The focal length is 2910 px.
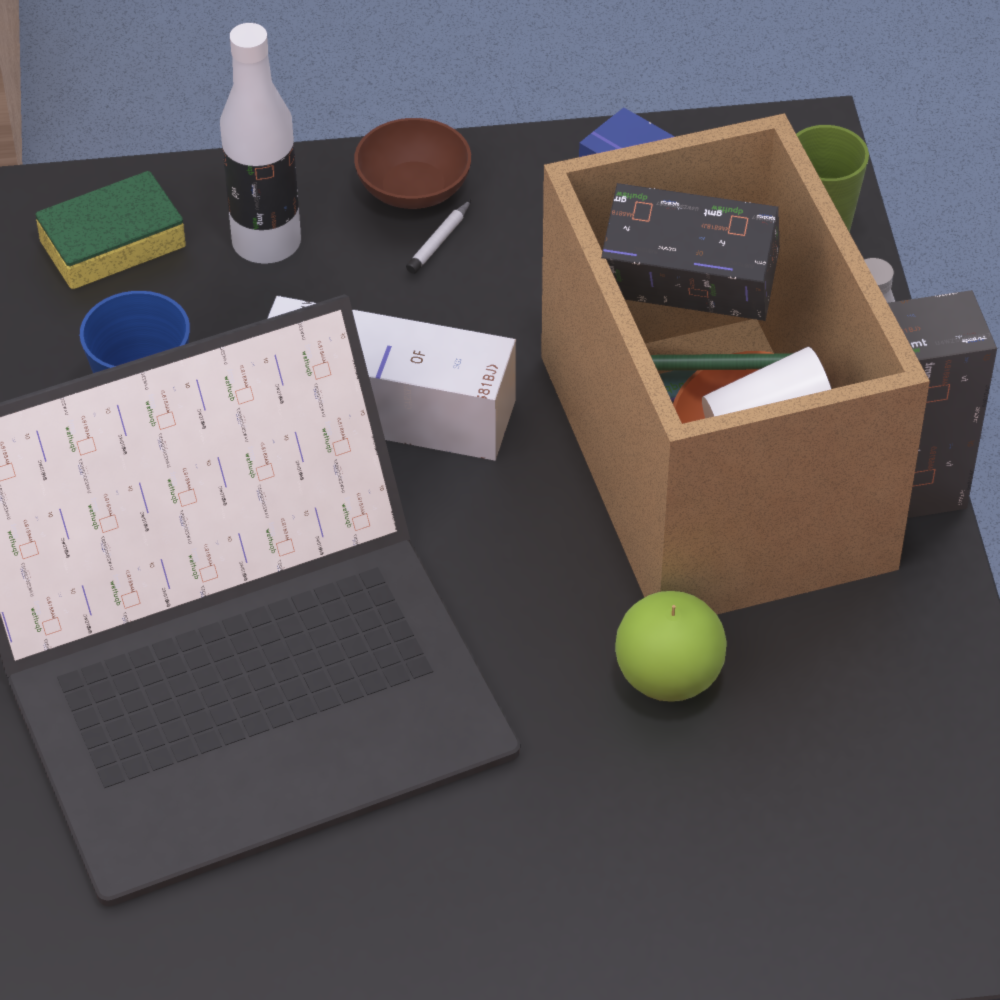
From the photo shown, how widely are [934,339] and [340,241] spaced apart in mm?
583

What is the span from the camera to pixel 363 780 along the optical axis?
7.043 feet

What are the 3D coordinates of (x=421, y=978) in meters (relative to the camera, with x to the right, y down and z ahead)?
(-0.055, 0.338, 2.053)

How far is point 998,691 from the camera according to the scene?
7.259ft

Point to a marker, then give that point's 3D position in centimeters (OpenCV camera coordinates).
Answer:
(716, 361), at (16.8, -10.7, 225.7)

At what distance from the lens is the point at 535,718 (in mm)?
2197

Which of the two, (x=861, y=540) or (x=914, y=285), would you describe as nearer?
(x=861, y=540)

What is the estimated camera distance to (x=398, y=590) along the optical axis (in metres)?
2.261

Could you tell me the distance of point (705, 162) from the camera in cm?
230.0

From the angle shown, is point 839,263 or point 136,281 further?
point 136,281

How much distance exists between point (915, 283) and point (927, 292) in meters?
0.020

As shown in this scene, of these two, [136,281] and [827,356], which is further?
[136,281]

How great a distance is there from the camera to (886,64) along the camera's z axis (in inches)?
148.89

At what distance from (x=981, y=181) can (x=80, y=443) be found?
5.765ft

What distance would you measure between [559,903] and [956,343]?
51.5 centimetres

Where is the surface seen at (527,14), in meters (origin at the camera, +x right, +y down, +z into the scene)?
(0.036, -0.642, 3.847)

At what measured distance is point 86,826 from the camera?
2121 millimetres

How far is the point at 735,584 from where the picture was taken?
2238mm

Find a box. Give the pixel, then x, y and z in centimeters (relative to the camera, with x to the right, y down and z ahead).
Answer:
(693,251), at (14.6, -18.7, 219.5)
